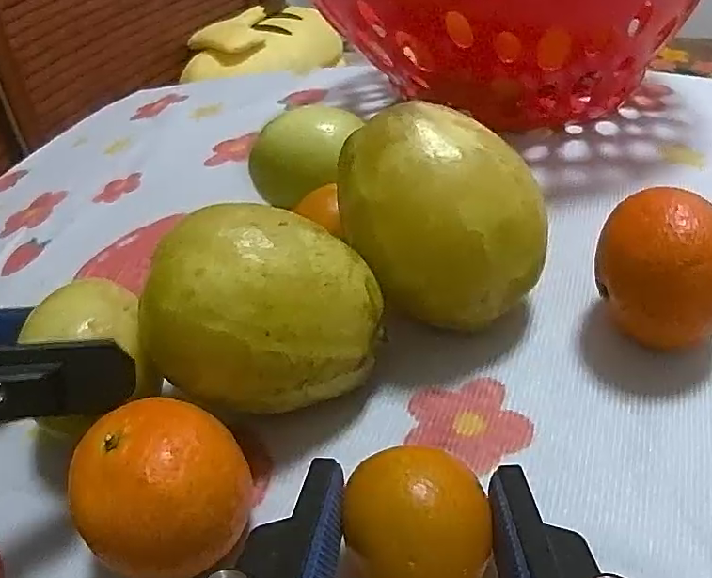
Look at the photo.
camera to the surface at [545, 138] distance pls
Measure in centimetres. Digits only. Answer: 27.9
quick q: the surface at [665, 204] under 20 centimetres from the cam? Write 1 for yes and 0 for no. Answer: 1
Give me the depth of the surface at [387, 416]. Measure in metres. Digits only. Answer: 0.160
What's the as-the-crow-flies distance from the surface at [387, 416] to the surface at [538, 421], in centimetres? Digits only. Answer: 4.2
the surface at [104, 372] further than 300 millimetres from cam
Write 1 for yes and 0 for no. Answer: 0
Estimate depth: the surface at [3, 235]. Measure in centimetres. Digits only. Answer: 34.0
